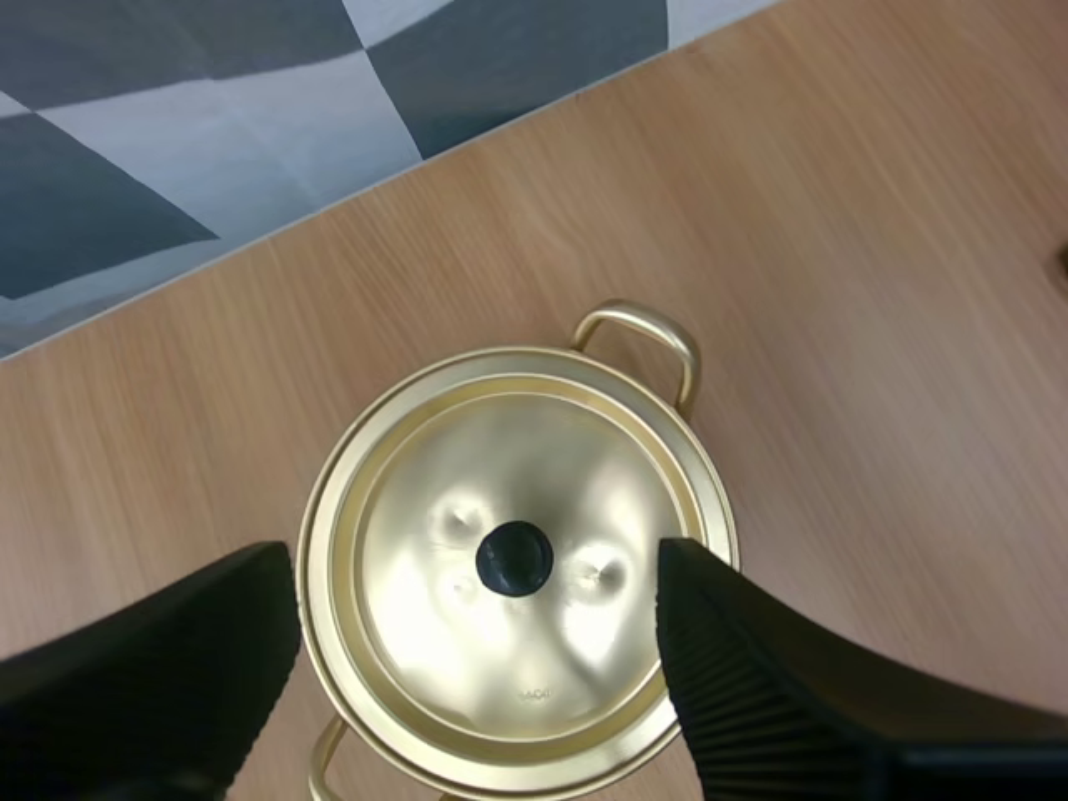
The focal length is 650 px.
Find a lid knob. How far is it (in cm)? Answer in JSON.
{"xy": [513, 559], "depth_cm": 22.6}
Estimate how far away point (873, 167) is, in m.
0.343
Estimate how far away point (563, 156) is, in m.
0.363
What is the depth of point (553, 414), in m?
0.269
